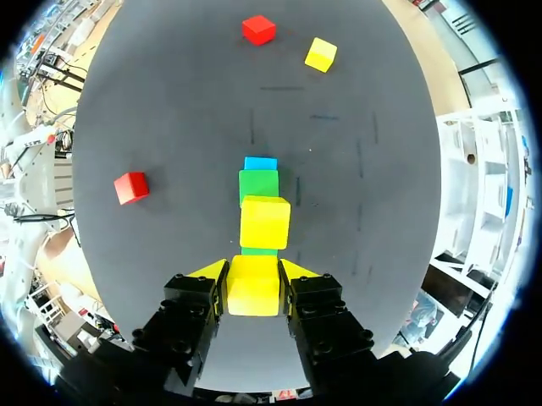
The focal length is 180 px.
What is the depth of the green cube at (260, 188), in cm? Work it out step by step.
Physical size ≈ 2.9 cm
Edges: (240, 188), (278, 188)
Size in pixels = 278 − 240 = 38 px
Depth = focal length × physical size / size in pixels = 180 × 2.9 / 38 = 13.7 cm
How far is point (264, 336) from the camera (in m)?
0.222
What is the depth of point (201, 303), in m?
0.063
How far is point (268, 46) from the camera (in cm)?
16.9
